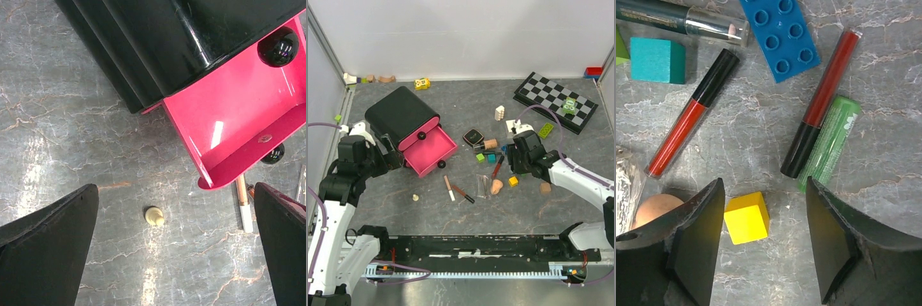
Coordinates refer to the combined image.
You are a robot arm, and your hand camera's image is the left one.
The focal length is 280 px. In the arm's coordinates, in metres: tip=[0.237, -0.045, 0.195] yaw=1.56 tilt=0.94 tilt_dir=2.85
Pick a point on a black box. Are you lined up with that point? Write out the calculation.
Black box: at (171, 38)
Going straight down, the gripper lands at: (121, 170)
Gap right in the image ≈ 0.003 m
Gap up in the image ≈ 0.087 m
Image right, in the arm's axes = (cos(yaw), sin(yaw)) = (cos(1.56), sin(1.56)) = (0.011, 1.000)
Image up, in the arm's axes = (-sin(yaw), cos(yaw)) = (-1.000, 0.011)
Move = gap right * image right + gap up * image up = 0.003 * (0.011, 1.000) + 0.087 * (-1.000, 0.011) = (-0.087, 0.004) m
Target = tip + move = (0.237, -0.045) + (-0.087, 0.004) = (0.150, -0.041) m
Length of the move = sqrt((-0.087)^2 + 0.004^2) = 0.087 m
Lined up (within 0.02 m)? 0.087 >= 0.02, so no
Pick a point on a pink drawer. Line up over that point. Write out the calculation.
Pink drawer: at (241, 108)
Going straight down, the gripper lands at: (121, 170)
Gap right in the image ≈ 0.117 m
Gap up in the image ≈ 0.067 m
Image right, in the arm's axes = (cos(yaw), sin(yaw)) = (cos(1.56), sin(1.56)) = (0.011, 1.000)
Image up, in the arm's axes = (-sin(yaw), cos(yaw)) = (-1.000, 0.011)
Move = gap right * image right + gap up * image up = 0.117 * (0.011, 1.000) + 0.067 * (-1.000, 0.011) = (-0.066, 0.118) m
Target = tip + move = (0.237, -0.045) + (-0.066, 0.118) = (0.171, 0.073) m
Length of the move = sqrt((-0.066)^2 + 0.118^2) = 0.135 m
Lined up before the move (within 0.02 m)? 0.135 >= 0.02, so no
